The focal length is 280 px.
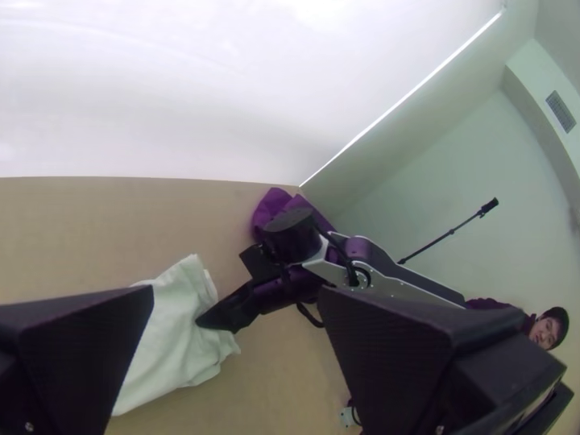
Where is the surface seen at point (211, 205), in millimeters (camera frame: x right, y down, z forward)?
(-177, -27, 613)

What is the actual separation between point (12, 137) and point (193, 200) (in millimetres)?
426

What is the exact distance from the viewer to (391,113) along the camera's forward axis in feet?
3.490

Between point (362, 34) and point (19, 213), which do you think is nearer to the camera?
point (19, 213)

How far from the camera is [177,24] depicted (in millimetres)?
364

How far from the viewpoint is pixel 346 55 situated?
25.78 inches

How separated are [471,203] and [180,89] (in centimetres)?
185.4

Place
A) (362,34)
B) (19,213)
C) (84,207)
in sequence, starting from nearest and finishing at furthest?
(19,213) < (84,207) < (362,34)

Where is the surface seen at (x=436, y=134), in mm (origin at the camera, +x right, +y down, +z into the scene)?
(989, -532, 1601)

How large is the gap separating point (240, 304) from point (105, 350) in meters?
0.318

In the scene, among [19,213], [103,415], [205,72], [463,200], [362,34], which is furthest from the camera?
[463,200]

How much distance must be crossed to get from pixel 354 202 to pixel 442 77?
4.014 ft

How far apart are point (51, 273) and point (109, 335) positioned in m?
0.366

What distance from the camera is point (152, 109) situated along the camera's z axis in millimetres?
497

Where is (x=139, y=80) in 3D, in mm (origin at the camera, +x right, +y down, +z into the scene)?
(-268, -263, 418)

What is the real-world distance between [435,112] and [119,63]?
1.449 metres

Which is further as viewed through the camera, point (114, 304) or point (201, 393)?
point (201, 393)

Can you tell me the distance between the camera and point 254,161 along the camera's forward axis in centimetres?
90.5

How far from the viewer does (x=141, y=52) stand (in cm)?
37.1

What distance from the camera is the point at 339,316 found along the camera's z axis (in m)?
0.095

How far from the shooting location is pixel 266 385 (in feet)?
1.496

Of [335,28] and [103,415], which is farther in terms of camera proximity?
[335,28]

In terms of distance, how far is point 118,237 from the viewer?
0.403 m
